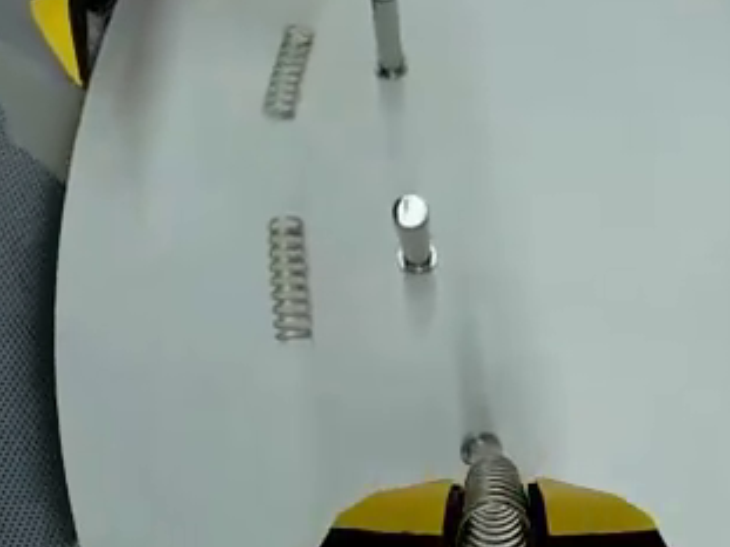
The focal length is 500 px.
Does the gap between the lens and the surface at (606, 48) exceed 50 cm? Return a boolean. false
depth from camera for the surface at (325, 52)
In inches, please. about 9.8 in
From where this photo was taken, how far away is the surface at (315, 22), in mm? about 257 mm
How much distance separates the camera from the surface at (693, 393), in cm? about 17.9 cm
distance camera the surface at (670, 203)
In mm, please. about 202 mm
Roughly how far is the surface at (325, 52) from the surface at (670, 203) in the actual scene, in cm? about 19.4 cm
